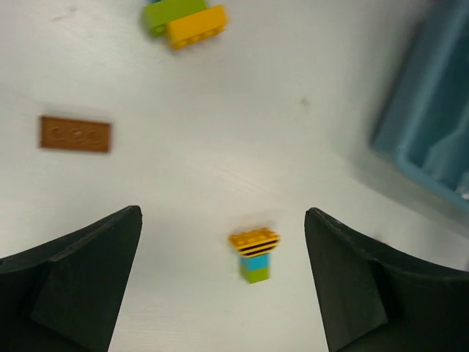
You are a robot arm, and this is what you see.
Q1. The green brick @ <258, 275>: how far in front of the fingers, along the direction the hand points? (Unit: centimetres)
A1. 6.3 cm

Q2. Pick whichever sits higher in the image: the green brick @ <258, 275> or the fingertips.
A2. the fingertips

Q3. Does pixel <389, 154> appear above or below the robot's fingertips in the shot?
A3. above

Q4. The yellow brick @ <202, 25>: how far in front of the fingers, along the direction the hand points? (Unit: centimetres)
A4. 22.6 cm

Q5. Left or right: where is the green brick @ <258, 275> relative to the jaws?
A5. right

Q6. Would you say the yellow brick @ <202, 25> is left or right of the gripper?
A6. left

